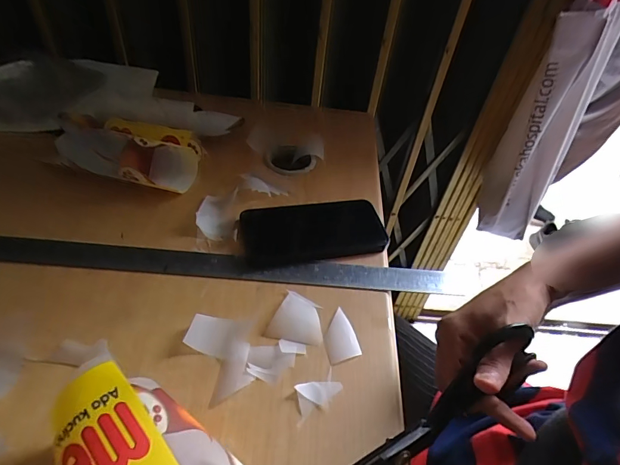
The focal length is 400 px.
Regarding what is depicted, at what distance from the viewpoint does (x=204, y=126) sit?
0.52 meters

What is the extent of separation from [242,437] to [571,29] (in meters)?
0.63

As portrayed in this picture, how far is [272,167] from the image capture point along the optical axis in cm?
50.9

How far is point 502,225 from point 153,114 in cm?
60.4

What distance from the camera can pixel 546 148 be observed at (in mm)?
641

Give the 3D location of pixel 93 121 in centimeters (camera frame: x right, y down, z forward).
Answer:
(-26.5, -13.6, 49.1)

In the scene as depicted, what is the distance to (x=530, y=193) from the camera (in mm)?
687

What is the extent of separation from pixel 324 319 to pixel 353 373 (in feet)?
0.18

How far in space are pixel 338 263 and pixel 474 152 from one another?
54.7 centimetres

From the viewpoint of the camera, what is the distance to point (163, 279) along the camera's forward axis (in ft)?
1.25

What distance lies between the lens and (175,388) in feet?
1.03

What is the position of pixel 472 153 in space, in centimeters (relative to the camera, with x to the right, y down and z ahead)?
(33.4, -16.2, 82.3)

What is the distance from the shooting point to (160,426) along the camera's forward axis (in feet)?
0.83

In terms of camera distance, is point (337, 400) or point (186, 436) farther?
point (337, 400)

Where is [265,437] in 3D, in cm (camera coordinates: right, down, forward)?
(-3.3, 15.2, 29.7)

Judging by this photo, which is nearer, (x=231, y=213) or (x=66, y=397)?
(x=66, y=397)

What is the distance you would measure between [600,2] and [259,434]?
684mm

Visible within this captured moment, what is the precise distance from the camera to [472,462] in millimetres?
363

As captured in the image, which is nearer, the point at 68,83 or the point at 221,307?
the point at 221,307

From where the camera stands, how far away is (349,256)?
1.388ft

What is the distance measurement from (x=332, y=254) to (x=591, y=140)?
4.778 ft

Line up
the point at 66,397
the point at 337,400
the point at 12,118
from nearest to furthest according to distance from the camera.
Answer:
the point at 66,397 < the point at 337,400 < the point at 12,118

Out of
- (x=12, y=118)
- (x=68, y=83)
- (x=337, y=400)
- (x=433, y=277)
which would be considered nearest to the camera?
(x=337, y=400)
